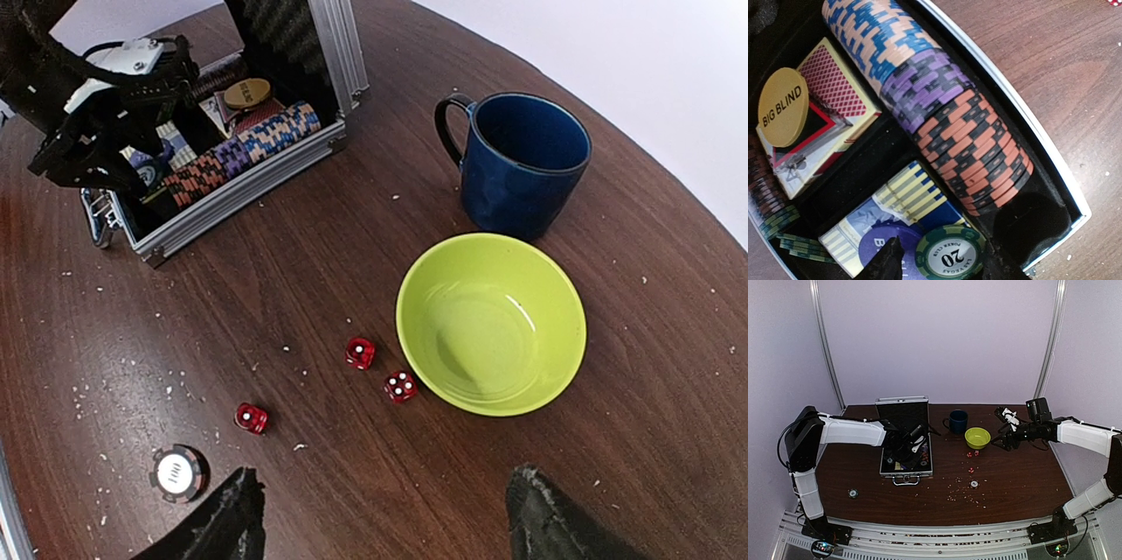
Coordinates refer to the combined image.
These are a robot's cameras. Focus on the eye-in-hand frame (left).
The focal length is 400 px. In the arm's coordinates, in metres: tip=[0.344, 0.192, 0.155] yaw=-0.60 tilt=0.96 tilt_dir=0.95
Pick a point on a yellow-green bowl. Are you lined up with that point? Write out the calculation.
Yellow-green bowl: pixel (491, 321)
Going straight down, the gripper lands at: (379, 492)
Gap right in the picture ≈ 0.073 m
Gap up in the picture ≈ 0.106 m
Picture right, in the arm's axes = (cos(yaw), sin(yaw)) = (cos(-0.60), sin(-0.60)) = (0.825, -0.565)
Picture up, in the arm's axes = (-sin(yaw), cos(yaw)) = (0.565, 0.825)
Move = gap right × picture right + gap up × picture up = 0.073 × (0.825, -0.565) + 0.106 × (0.565, 0.825) = (0.120, 0.046) m
Goal = tip + move = (0.344, 0.192) + (0.120, 0.046) = (0.464, 0.238) m
Distance to move = √(0.120² + 0.046²) = 0.129 m
Lined up (within 0.02 m)? 0.129 ≥ 0.02, so no
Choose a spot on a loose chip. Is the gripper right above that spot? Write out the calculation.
Loose chip: pixel (178, 473)
Going straight down, the gripper lands at: (379, 492)
Gap right in the picture ≈ -0.130 m
Gap up in the picture ≈ 0.003 m
Picture right, in the arm's axes = (cos(yaw), sin(yaw)) = (cos(-0.60), sin(-0.60)) = (0.825, -0.565)
Picture up, in the arm's axes = (-sin(yaw), cos(yaw)) = (0.565, 0.825)
Move = gap right × picture right + gap up × picture up = -0.130 × (0.825, -0.565) + 0.003 × (0.565, 0.825) = (-0.106, 0.076) m
Goal = tip + move = (0.344, 0.192) + (-0.106, 0.076) = (0.238, 0.268) m
Distance to move = √((-0.106)² + 0.076²) = 0.130 m
Lined up (within 0.02 m)? 0.130 ≥ 0.02, so no
